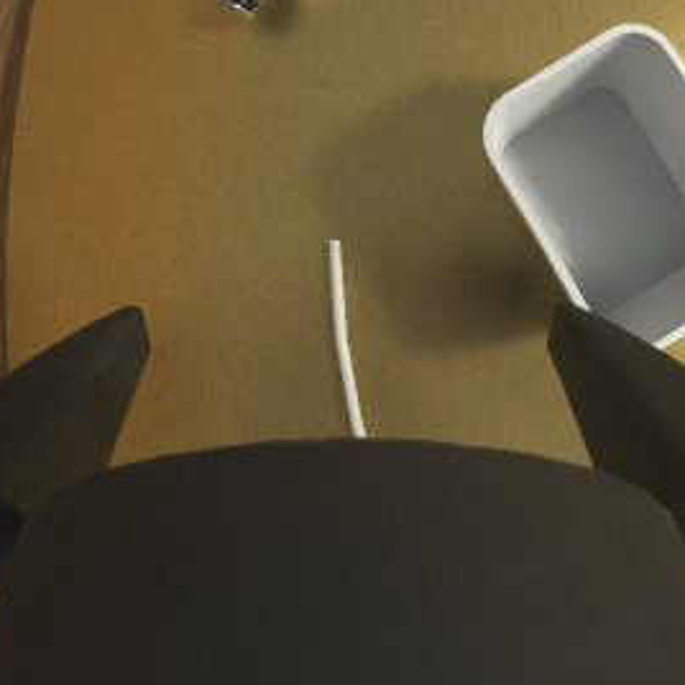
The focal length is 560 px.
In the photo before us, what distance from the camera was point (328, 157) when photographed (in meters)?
0.276

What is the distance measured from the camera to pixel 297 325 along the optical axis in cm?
30.0

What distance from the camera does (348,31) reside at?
0.850 ft

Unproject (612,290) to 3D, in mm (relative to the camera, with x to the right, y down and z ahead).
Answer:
(127, -21, 244)

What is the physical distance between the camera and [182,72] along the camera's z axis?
0.959 ft

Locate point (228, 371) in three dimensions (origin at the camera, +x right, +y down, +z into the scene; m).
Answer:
(-0.065, 0.018, 0.319)

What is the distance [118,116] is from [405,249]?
19.8 cm

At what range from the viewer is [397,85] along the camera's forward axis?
258 mm

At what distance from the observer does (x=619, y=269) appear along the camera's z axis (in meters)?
0.241

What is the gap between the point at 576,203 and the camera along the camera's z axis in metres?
0.241

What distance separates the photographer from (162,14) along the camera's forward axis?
290 millimetres

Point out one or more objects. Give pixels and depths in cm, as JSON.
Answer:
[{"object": "bin", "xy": [632, 185], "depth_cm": 23.1}]
